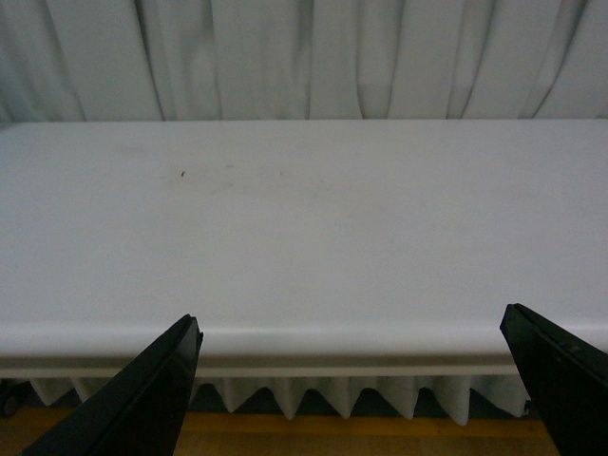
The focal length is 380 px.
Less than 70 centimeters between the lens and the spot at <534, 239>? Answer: yes
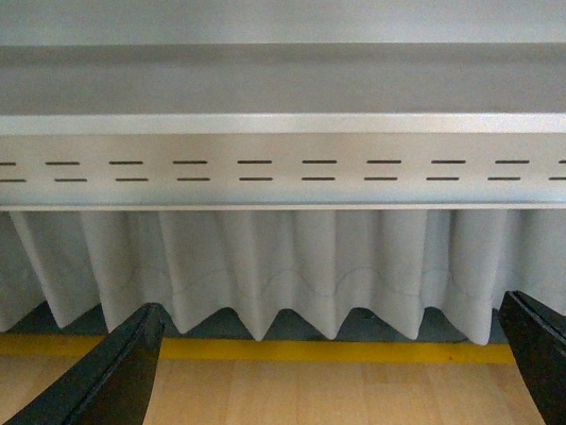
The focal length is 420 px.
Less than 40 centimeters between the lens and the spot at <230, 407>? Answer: no
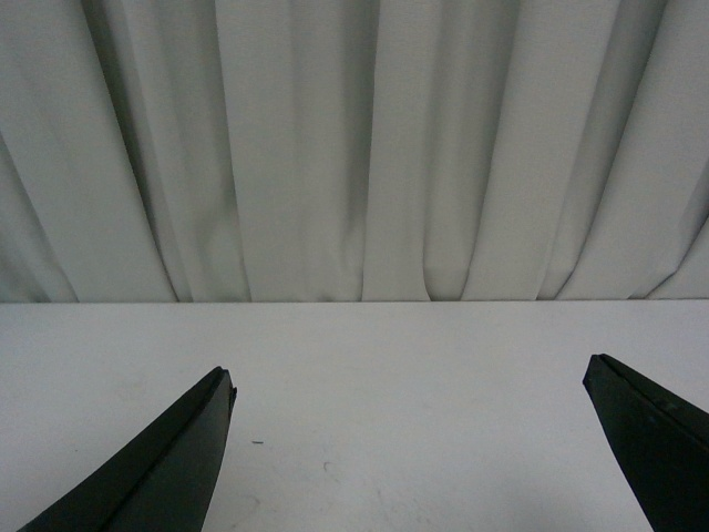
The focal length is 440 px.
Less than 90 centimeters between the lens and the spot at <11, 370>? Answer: yes
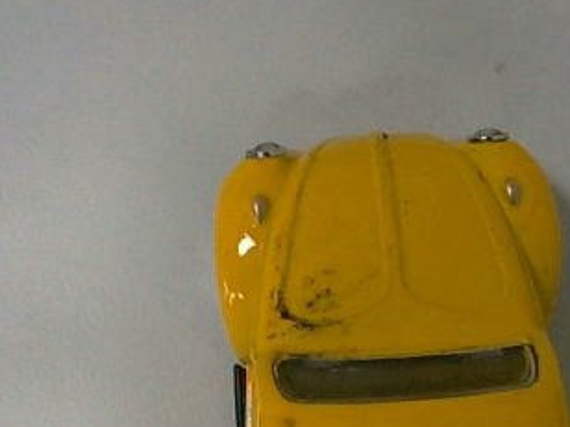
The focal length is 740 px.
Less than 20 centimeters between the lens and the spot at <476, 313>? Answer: yes
